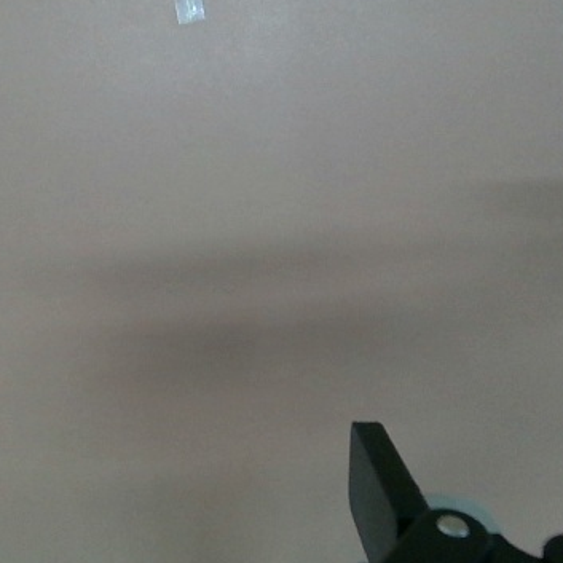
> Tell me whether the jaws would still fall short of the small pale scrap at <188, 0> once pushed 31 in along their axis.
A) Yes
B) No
B) No
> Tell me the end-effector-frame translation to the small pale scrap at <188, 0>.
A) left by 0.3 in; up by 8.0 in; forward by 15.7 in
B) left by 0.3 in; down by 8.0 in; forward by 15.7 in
A) left by 0.3 in; up by 8.0 in; forward by 15.7 in
